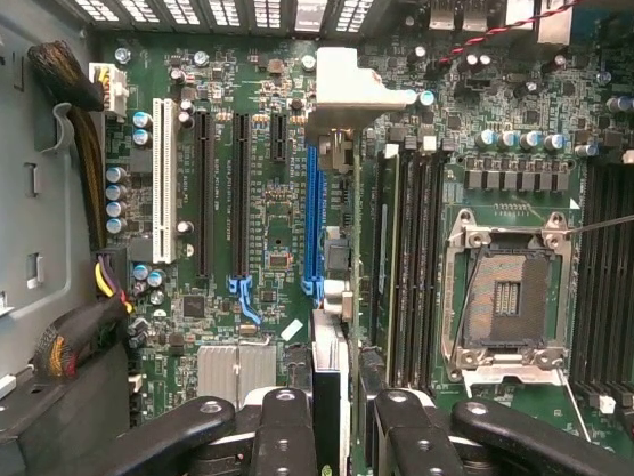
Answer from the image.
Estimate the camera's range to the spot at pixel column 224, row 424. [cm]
Approximately 9.6 centimeters.

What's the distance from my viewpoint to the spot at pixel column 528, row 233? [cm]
Approximately 26.2 centimeters.

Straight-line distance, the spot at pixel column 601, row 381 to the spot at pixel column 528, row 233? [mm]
Approximately 105 millimeters.

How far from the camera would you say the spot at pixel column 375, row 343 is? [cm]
Approximately 26.3 centimeters.

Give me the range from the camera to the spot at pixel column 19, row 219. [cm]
Approximately 17.7 centimeters.

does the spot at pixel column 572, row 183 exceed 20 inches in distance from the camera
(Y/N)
N.

